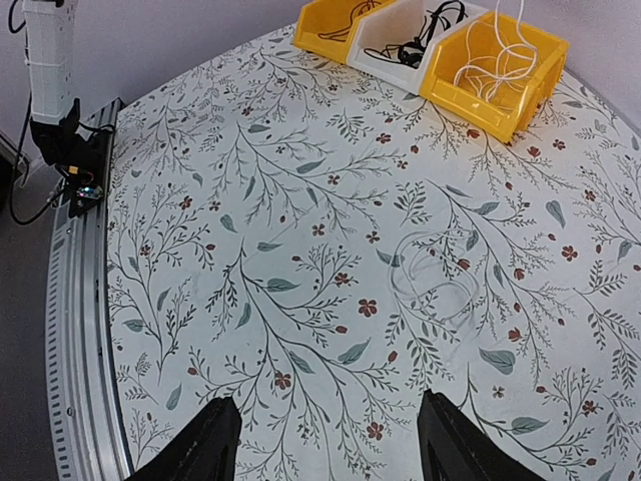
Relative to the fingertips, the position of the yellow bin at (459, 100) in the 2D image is higher.
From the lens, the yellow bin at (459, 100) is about 33.3 cm away.
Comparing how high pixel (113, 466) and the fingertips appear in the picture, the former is lower.
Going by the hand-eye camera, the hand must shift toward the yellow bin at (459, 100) up.
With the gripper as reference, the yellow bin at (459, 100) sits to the right.
